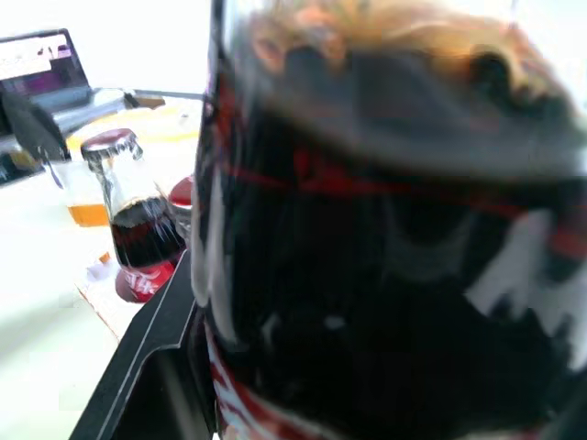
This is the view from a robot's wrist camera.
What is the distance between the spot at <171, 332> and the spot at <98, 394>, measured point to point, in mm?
14mm
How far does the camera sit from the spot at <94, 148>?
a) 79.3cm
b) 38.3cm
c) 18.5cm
c
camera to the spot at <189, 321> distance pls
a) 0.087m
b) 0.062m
b
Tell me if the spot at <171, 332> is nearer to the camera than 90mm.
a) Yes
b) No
a
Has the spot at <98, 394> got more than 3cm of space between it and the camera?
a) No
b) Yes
b
